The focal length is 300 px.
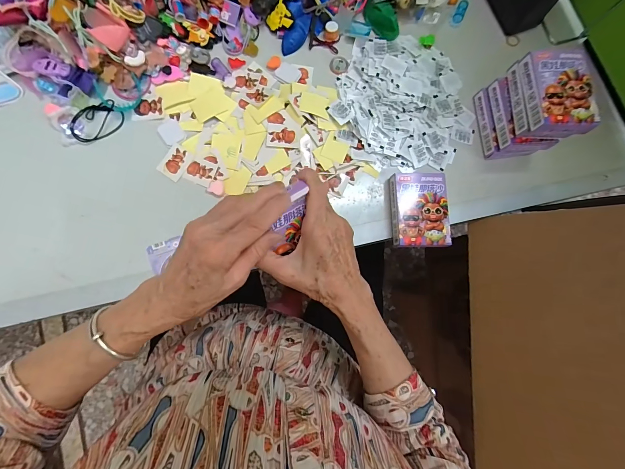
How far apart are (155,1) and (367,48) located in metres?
0.271

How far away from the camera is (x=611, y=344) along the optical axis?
30.4 centimetres

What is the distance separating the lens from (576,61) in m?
0.336

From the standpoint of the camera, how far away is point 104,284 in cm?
35.2

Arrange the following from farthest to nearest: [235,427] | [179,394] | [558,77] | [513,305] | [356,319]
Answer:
[513,305] → [558,77] → [356,319] → [179,394] → [235,427]

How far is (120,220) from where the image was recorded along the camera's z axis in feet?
1.167

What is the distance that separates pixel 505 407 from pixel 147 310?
16.47 inches

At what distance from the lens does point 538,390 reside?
0.345 meters

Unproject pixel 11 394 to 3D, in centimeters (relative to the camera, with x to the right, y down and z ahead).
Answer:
(-23.1, 12.3, 23.2)

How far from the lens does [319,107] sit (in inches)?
15.05

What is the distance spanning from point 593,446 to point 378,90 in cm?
45.7

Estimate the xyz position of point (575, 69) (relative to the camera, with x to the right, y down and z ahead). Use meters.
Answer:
(0.290, -0.183, 0.331)

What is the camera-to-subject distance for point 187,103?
0.375 metres

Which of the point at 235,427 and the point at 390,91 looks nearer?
the point at 235,427

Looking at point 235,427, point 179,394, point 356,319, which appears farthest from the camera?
point 356,319

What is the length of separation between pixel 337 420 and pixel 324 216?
0.608ft

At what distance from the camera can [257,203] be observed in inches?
10.46

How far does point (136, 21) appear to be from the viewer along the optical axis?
35.8 centimetres

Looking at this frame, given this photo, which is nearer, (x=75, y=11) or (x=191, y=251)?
(x=191, y=251)

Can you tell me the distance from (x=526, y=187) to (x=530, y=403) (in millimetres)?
273

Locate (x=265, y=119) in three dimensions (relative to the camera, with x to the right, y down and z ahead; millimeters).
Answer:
(-57, -142, 371)

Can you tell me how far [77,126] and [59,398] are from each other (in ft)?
0.951
